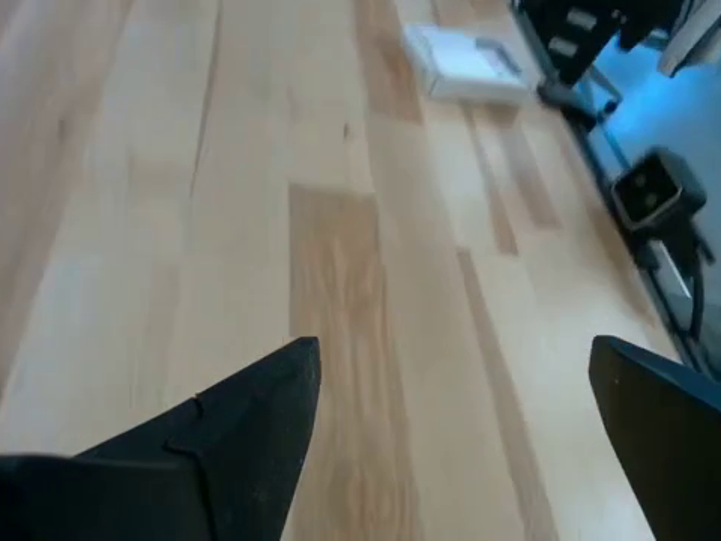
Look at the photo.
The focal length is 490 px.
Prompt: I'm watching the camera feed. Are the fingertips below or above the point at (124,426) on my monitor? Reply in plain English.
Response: In the picture, the fingertips are above the point at (124,426).

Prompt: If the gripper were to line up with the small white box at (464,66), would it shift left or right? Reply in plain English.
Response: Right, no doubt.

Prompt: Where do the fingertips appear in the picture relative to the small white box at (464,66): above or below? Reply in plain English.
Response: The fingertips appear below the small white box at (464,66) in the picture.

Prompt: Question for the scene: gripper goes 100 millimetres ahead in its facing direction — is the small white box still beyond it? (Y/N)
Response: Y

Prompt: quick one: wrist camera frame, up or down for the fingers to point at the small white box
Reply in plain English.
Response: Up in the wrist-cam view.

